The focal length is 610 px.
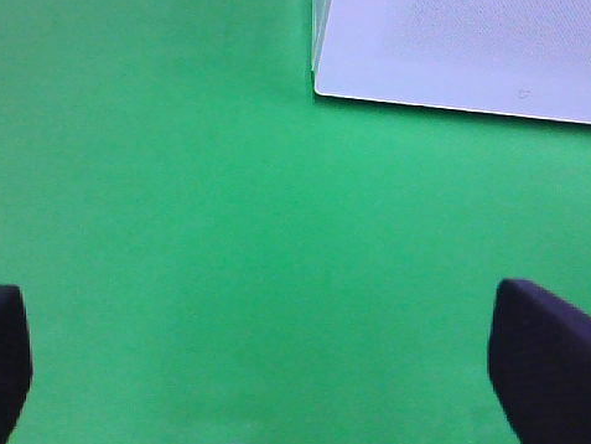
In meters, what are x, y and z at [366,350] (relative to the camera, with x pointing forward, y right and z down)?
(0.411, 0.045, 0.083)

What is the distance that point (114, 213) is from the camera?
1.497 feet

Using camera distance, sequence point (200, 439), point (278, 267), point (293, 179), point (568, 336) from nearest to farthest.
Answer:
point (568, 336) < point (200, 439) < point (278, 267) < point (293, 179)

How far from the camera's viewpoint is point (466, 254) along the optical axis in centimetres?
46.7

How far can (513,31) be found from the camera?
47.8 centimetres

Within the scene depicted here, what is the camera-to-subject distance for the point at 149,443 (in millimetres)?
360

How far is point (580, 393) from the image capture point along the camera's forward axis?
99 millimetres

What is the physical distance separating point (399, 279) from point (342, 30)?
19.8 cm

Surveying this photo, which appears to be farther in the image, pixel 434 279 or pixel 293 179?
pixel 293 179

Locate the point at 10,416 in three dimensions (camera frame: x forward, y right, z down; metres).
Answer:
(0.113, -0.052, 0.035)

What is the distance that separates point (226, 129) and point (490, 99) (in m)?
0.229

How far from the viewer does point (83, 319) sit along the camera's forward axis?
1.318 feet

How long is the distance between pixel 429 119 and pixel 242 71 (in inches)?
7.08

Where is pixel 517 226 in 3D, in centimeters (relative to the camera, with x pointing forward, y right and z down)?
(48.8, 17.1, 0.2)

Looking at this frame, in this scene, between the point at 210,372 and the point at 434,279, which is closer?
the point at 210,372

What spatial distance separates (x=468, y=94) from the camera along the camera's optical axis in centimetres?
52.9

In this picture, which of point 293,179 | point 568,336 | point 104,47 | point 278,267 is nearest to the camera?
point 568,336

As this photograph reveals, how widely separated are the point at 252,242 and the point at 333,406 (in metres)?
0.129

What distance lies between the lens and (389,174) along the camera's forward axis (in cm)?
50.9

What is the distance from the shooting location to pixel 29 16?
1.946ft

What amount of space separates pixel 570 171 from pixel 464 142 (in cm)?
8.9

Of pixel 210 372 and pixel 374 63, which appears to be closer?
pixel 210 372

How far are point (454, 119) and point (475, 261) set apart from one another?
153 mm
